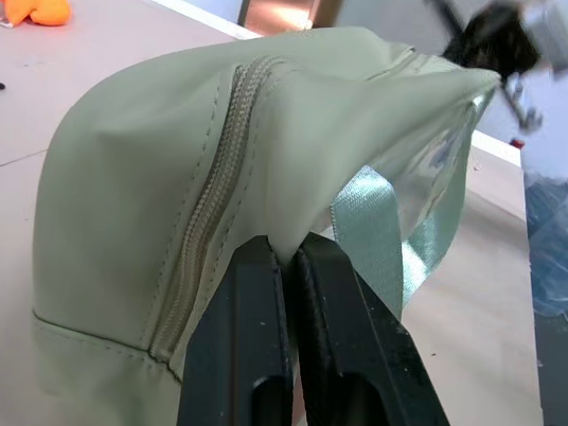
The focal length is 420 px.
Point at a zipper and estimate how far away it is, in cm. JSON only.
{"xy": [249, 78], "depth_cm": 10.5}
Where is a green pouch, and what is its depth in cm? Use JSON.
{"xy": [199, 151], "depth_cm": 10.5}
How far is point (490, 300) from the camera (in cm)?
33.0
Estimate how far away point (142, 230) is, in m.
0.12
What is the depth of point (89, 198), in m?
0.12
